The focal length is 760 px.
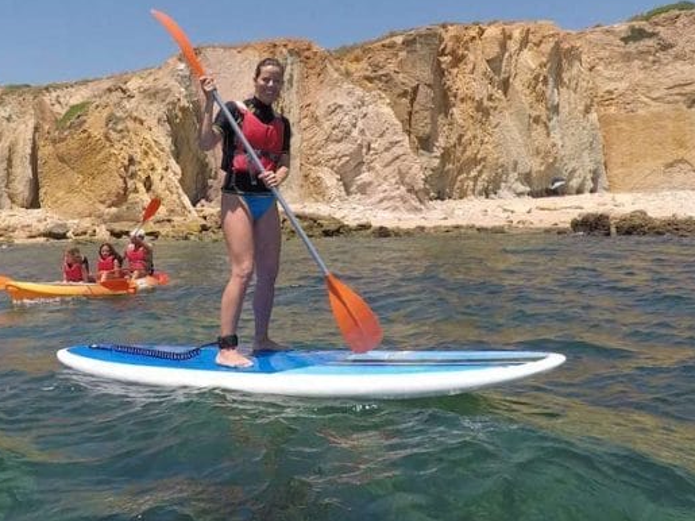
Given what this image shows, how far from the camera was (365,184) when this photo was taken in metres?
30.0

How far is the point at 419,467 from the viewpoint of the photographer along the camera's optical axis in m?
3.44

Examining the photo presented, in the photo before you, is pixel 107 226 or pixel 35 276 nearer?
pixel 35 276

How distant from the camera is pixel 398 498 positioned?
10.2ft

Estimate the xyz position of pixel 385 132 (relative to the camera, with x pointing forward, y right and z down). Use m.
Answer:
(29.88, 1.48, -5.11)

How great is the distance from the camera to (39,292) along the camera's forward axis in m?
10.6

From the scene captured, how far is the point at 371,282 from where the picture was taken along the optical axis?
1205 cm

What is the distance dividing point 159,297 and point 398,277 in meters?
3.97

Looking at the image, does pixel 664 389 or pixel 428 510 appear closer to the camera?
pixel 428 510

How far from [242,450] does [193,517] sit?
775 mm

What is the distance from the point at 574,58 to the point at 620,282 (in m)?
25.8

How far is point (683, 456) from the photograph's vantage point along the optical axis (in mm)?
3658

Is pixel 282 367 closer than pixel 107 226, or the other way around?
pixel 282 367

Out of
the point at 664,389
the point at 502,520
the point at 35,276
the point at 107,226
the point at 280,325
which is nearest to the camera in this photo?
the point at 502,520

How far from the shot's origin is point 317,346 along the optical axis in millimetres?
6342

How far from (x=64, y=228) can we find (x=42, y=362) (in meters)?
22.2

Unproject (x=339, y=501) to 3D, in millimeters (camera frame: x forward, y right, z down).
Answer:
(3111, -38, 936)

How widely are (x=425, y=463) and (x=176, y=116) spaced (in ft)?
94.4

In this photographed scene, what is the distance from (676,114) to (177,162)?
2100 cm

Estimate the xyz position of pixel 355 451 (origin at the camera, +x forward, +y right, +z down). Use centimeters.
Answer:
(370, 3, 89)

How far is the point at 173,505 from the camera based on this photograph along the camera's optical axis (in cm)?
310

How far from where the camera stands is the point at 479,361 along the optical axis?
500 cm

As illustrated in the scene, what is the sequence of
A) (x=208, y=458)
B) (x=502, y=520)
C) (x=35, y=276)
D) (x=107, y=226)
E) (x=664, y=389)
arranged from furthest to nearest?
(x=107, y=226), (x=35, y=276), (x=664, y=389), (x=208, y=458), (x=502, y=520)
